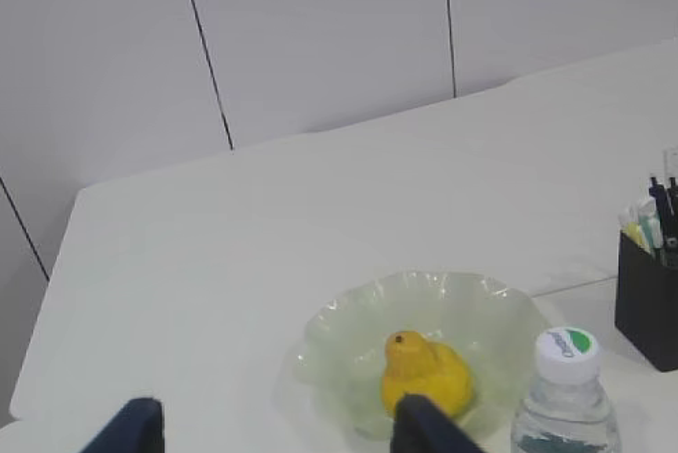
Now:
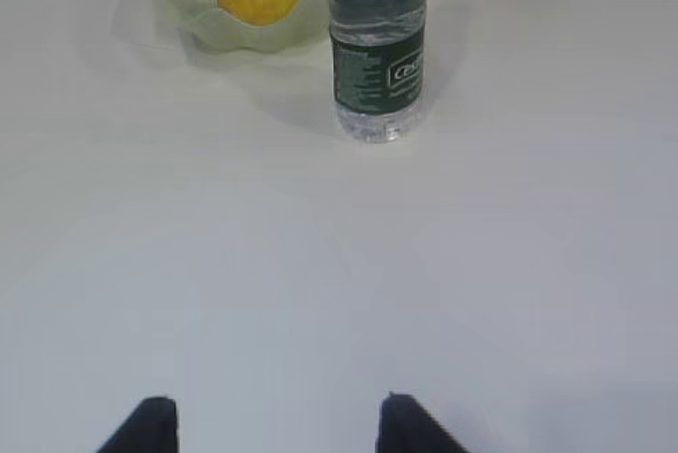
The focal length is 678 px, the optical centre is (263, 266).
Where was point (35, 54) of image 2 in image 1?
[199, 424]
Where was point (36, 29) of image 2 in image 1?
[201, 395]
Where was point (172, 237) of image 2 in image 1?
out of view
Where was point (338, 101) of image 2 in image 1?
out of view
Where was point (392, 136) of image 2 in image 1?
out of view
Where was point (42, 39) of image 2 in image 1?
[206, 406]
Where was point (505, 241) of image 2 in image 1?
out of view
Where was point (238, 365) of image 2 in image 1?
out of view
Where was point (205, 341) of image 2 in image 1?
out of view
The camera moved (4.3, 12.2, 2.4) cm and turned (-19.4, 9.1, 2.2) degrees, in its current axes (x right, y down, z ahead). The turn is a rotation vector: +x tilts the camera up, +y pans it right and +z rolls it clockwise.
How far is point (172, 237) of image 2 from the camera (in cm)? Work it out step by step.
In image 1: out of view, so can't triangulate
Depth by eye ≈ 45.4 cm
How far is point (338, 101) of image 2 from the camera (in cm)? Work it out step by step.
In image 1: out of view, so can't triangulate
Depth by eye ≈ 47.1 cm
